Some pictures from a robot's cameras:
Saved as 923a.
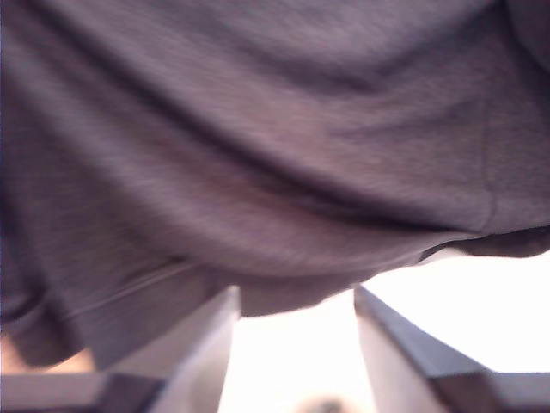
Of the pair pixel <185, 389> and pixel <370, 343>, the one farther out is pixel <370, 343>.
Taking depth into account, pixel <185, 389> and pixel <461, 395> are 5.6 cm apart.
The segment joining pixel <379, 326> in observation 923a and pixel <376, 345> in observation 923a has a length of 0.8 cm.
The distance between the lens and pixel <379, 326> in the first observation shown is 10.1 cm.
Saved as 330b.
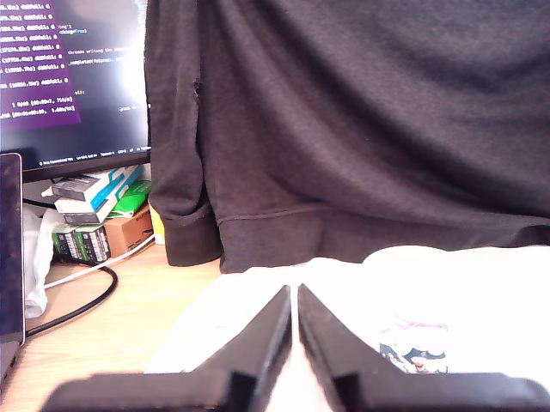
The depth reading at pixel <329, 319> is 10.2 cm.
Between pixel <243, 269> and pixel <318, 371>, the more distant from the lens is pixel <243, 269>.
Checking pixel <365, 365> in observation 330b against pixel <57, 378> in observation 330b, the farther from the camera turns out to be pixel <57, 378> in observation 330b.
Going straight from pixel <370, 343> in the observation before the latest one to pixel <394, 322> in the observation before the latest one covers 1.5 cm.
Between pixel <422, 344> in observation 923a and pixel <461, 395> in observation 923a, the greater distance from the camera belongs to pixel <422, 344> in observation 923a.
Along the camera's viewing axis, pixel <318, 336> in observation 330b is 9.3 cm out.
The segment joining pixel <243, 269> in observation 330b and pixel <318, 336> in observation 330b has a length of 39.0 cm.
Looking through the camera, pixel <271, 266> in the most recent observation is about 48.0 cm away.
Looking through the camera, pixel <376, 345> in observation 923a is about 10.5 cm away.
